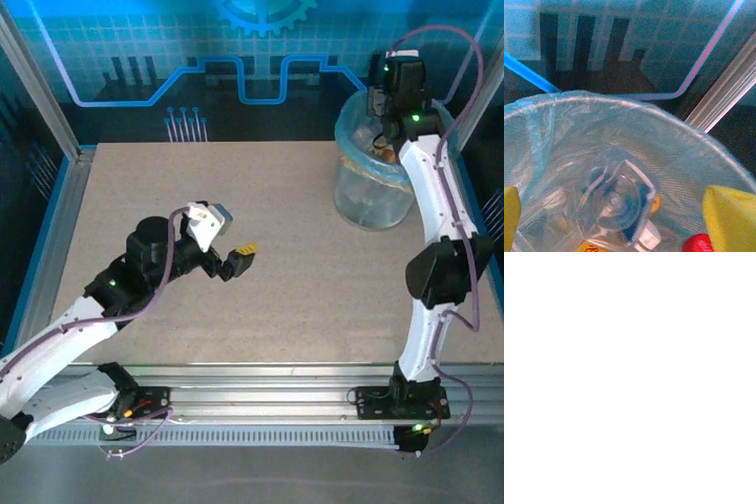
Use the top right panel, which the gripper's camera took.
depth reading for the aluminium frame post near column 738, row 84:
39.0 cm
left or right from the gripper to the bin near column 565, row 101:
left
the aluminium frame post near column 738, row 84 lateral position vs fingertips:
21.7 cm right
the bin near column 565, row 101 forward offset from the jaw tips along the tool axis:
11.2 cm
